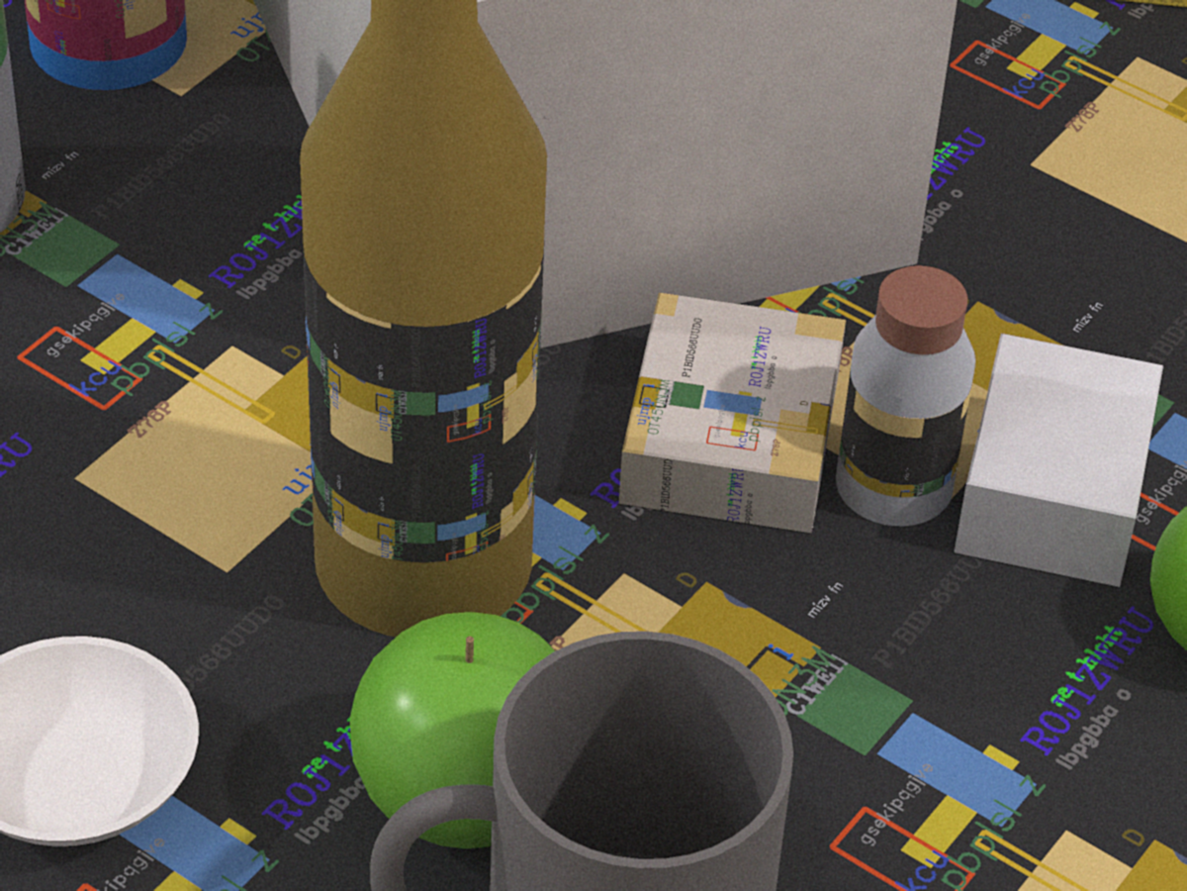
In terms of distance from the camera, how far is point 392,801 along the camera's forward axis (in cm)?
102.0

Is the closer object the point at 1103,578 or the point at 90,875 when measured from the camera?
the point at 90,875

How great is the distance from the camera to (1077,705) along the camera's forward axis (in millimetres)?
1103

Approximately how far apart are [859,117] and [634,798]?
289mm

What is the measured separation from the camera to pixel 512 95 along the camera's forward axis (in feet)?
3.229

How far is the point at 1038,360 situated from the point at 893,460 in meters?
0.072

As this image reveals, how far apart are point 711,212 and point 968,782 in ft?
0.789

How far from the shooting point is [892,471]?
1136 millimetres

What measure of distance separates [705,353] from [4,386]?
256 mm

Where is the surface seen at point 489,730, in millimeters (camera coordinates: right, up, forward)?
(-32, -88, 1005)

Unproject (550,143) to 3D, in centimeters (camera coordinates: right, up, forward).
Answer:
(-1.5, 10.6, 113.7)

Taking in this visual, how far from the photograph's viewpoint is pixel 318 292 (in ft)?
3.336

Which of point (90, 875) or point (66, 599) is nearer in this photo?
point (90, 875)

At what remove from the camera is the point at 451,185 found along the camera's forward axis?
3.185ft

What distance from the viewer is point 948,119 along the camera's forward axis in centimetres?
130.8

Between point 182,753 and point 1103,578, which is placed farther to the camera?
point 1103,578

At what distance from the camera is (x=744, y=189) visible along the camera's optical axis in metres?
1.188
